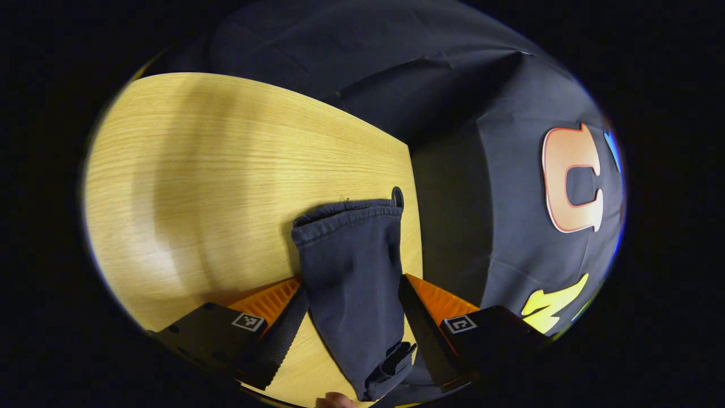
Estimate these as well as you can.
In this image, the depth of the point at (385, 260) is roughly 21.5 cm.
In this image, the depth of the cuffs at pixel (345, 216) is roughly 16.4 cm.
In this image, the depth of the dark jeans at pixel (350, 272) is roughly 16.1 cm.
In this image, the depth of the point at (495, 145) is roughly 29.3 cm.
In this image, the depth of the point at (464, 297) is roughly 36.3 cm.
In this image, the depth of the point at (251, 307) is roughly 7.4 cm.
